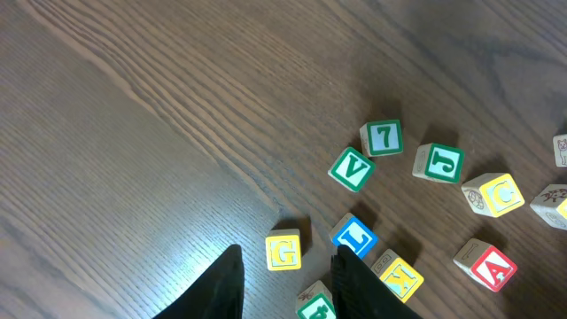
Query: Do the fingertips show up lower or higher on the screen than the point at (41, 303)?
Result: higher
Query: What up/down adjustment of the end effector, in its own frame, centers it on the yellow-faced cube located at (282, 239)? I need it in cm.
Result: down by 10 centimeters
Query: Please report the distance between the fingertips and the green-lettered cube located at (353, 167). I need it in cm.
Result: 17 centimeters
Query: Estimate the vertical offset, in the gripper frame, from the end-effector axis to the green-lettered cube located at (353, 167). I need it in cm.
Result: down by 5 centimeters
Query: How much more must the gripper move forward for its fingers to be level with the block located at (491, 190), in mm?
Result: 140 millimeters
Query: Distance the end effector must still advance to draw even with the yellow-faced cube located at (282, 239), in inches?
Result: 5 inches
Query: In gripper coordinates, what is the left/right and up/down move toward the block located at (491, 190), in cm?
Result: right by 18 centimeters, then down by 6 centimeters
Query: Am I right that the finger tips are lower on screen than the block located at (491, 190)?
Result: yes
